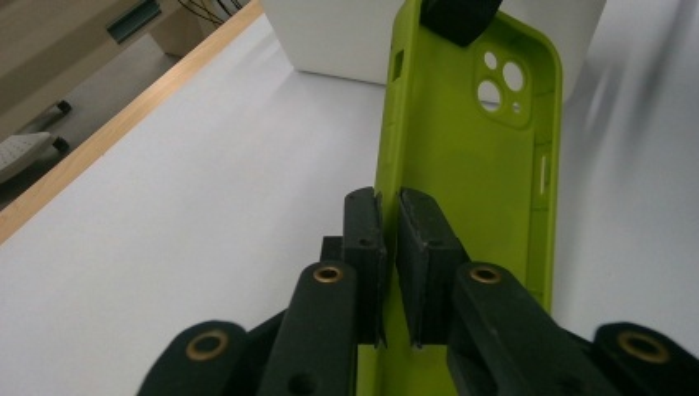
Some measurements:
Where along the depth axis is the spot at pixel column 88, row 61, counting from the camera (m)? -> 1.216 metres from the camera.
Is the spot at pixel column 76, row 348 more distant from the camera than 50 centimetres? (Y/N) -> N
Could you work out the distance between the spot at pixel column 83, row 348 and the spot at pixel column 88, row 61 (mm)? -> Roughly 1336 millimetres.
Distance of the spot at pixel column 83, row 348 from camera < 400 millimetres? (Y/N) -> Y
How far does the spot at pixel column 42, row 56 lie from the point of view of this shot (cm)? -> About 112.0 centimetres.
